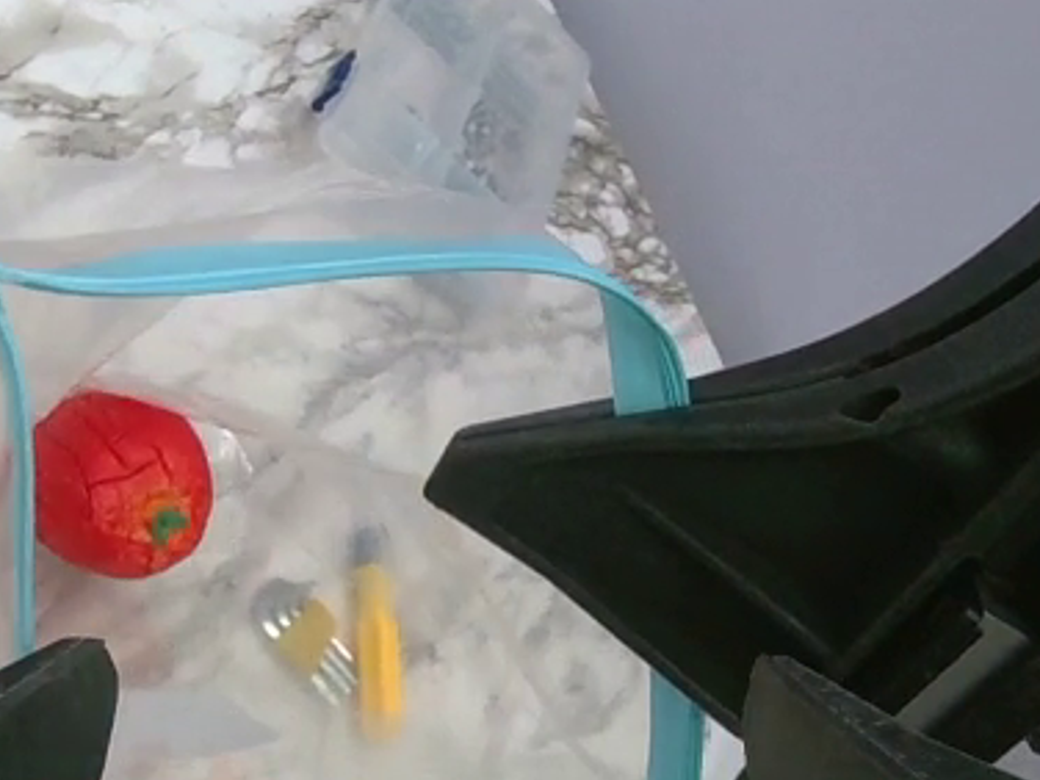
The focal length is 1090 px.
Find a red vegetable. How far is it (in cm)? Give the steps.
Location: (120, 463)
Edges: (123, 396), (123, 576)
Size in pixels = 576 - 396 = 180 px
True size ≈ 6.0 cm
Depth = focal length · true size / size in pixels = 1090 · 6.0 / 180 = 36.3 cm
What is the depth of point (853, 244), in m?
0.714
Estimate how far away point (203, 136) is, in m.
0.509
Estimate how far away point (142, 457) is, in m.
0.349
